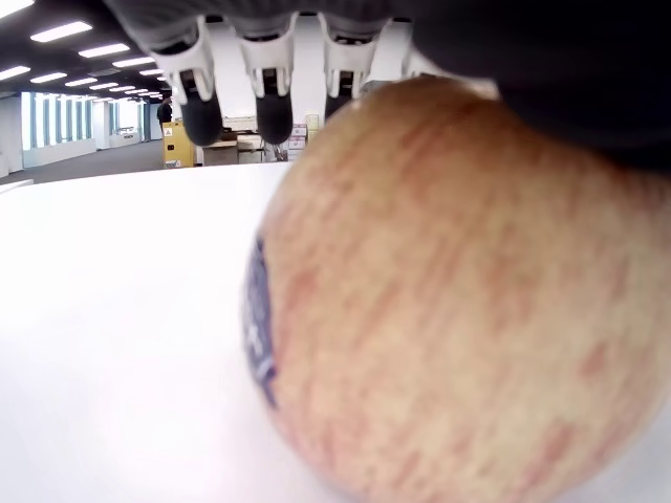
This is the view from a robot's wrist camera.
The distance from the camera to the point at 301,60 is five hundred thirteen centimetres.
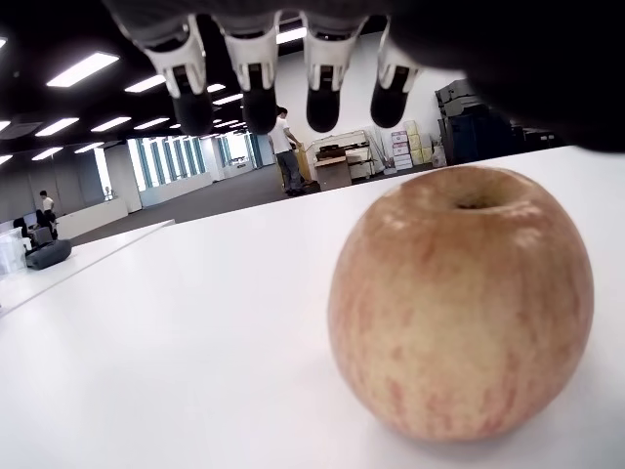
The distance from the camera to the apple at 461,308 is seven centimetres.
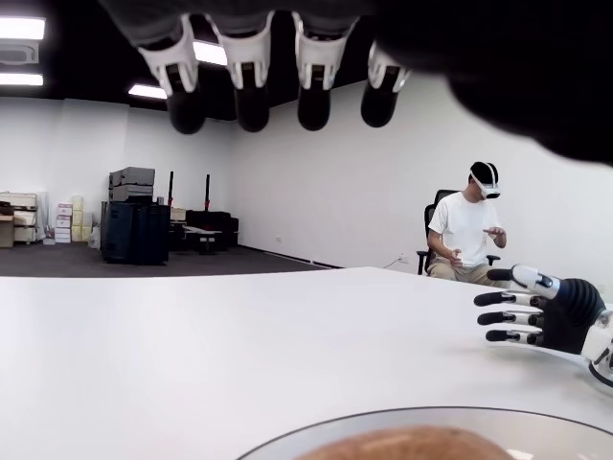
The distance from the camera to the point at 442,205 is two hundred twenty-eight centimetres.
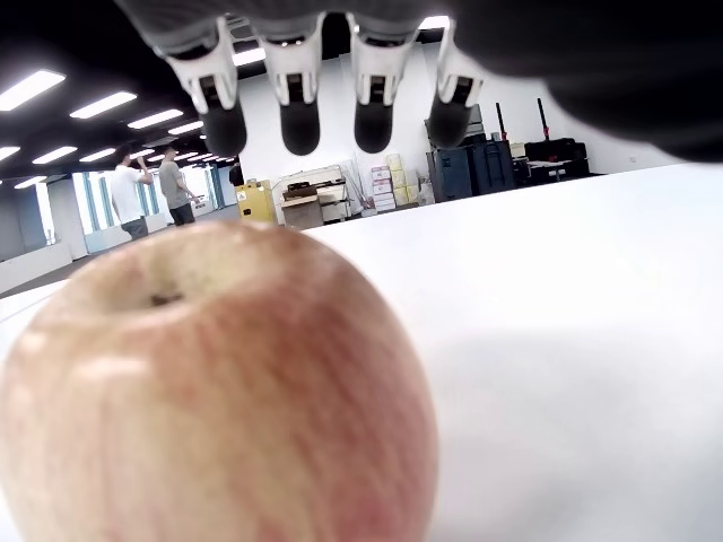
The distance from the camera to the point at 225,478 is three centimetres.
